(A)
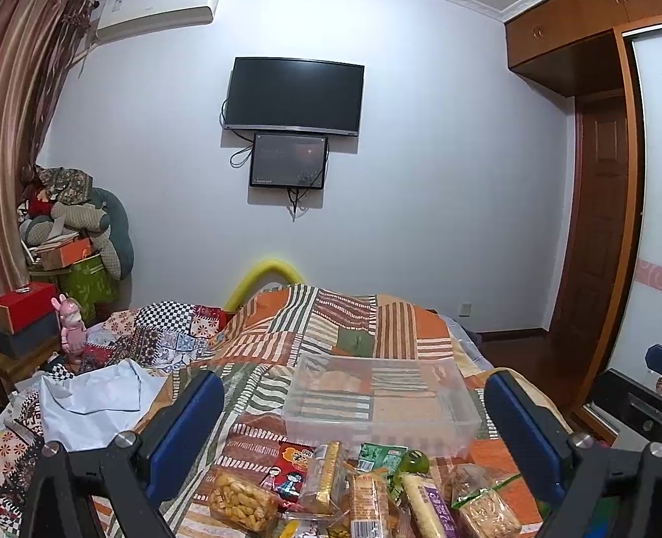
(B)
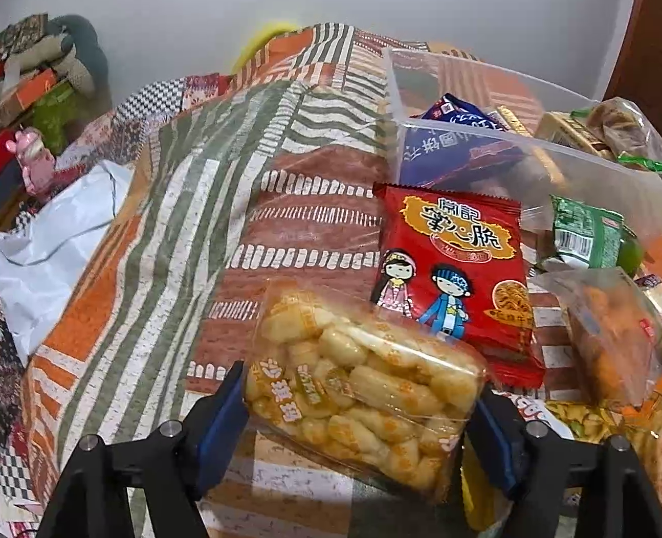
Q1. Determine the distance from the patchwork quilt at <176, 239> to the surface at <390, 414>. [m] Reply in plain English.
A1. The Euclidean distance from the patchwork quilt at <176, 239> to the surface at <390, 414> measures 0.19 metres.

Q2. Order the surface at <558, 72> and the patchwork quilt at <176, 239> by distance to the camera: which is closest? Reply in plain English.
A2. Weighing the surface at <558, 72> against the patchwork quilt at <176, 239> for camera distance, the nearer is the patchwork quilt at <176, 239>.

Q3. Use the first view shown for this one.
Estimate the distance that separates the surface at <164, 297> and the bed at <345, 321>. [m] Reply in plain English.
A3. In the real scene, the surface at <164, 297> and the bed at <345, 321> are separated by 1.30 metres, point to point.

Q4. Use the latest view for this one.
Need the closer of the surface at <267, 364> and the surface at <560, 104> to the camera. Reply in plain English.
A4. The surface at <267, 364> and the surface at <560, 104> differ in depth, and the closer of them is the surface at <267, 364>.

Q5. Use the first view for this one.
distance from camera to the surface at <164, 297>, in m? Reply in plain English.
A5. The surface at <164, 297> appears at a camera distance of 1.68 metres.

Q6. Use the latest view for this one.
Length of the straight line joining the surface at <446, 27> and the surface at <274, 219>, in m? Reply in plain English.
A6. The distance of the surface at <446, 27> from the surface at <274, 219> is about 1.61 metres.

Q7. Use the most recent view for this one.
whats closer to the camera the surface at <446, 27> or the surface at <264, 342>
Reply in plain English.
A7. Checking the surface at <446, 27> against the surface at <264, 342>, the one with less depth is the surface at <264, 342>.

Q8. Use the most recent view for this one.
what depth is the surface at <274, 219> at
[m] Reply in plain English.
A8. Seen from the camera, the surface at <274, 219> lies at a depth of 0.20 metres.

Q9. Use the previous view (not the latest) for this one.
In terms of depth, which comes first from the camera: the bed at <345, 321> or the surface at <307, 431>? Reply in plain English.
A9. The nearer to the camera, of the bed at <345, 321> and the surface at <307, 431>, is the surface at <307, 431>.

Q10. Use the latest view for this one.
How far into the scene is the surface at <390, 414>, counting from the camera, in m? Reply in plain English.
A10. Along the camera's viewing axis, the surface at <390, 414> is 0.08 metres out.

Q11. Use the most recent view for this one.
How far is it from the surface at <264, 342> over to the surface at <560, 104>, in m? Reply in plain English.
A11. The surface at <264, 342> and the surface at <560, 104> sit about 0.35 metres from each other.

